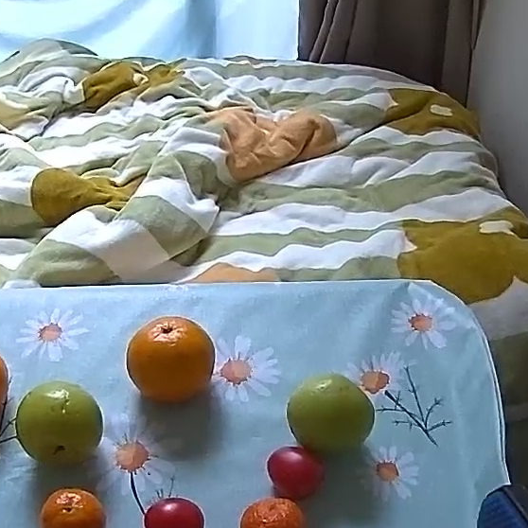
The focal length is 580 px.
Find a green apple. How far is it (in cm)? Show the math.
Pixel: (57, 421)
Endpoints: (59, 381), (59, 464)
Apparent size = 464 - 381 = 83 px
Real size: about 5.0 cm
Depth = focal length * real size / apparent size = 580 * 5.0 / 83 = 34.9 cm
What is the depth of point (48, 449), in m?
0.33
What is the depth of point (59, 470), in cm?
35.3
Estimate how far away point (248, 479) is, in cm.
35.0
